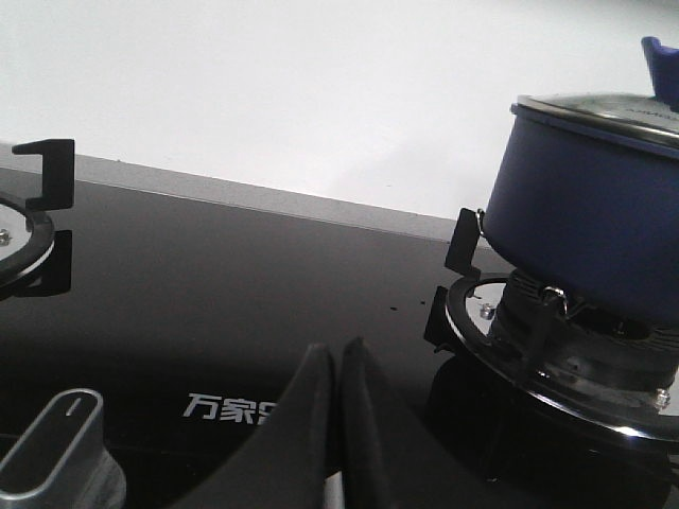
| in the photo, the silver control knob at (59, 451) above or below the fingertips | below |
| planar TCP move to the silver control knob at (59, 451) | left 8 cm and down 4 cm |
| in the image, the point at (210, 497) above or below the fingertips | below |
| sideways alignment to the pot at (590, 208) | right 13 cm |
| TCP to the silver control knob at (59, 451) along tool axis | 3 cm |
